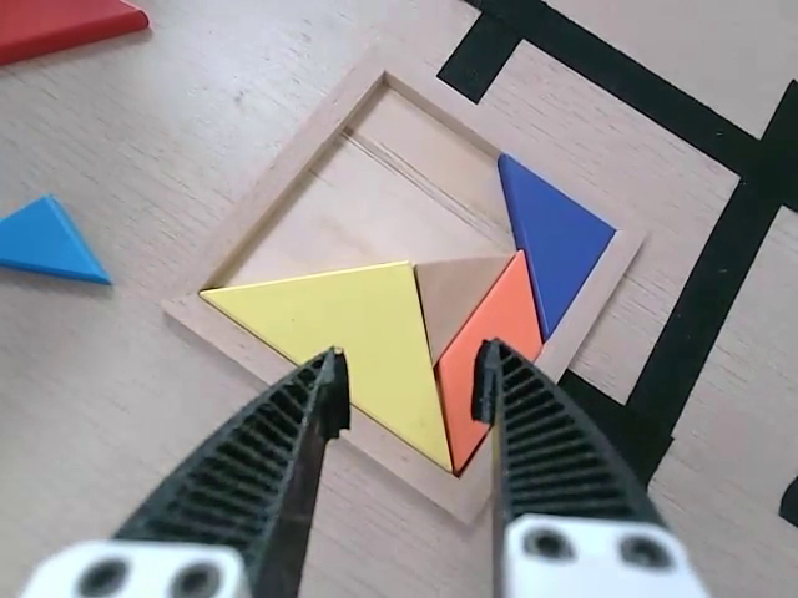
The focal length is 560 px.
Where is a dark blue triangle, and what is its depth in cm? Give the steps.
Location: (564, 239)
Edge pixels: (520, 248), (606, 224)
Apparent size = sqrt((606 - 520)^2 + (248 - 224)^2) = 89 px
Real size ≈ 3.3 cm
Depth = focal length * real size / apparent size = 560 * 3.3 / 89 = 20.8 cm
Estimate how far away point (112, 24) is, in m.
0.199
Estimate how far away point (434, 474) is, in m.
0.177
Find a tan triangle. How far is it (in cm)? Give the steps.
Location: (453, 287)
Edge pixels: (415, 267), (474, 311)
Apparent size = sqrt((474 - 415)^2 + (311 - 267)^2) = 74 px
Real size ≈ 2.4 cm
Depth = focal length * real size / apparent size = 560 * 2.4 / 74 = 18.2 cm
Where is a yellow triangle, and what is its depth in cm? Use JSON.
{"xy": [364, 310], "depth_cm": 18.4}
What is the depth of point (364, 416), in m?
0.178
